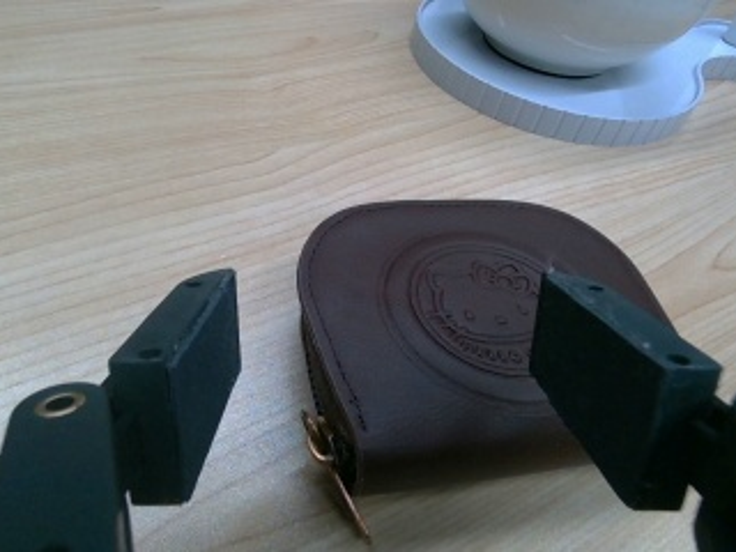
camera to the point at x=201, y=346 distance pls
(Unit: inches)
3.1 in
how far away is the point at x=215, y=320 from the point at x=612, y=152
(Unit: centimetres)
24.0 cm
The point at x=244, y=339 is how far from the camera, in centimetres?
15.5 cm
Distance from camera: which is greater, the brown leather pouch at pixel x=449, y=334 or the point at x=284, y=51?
The point at x=284, y=51
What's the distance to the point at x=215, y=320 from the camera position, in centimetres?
8.6 cm
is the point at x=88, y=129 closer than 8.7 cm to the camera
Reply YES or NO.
NO
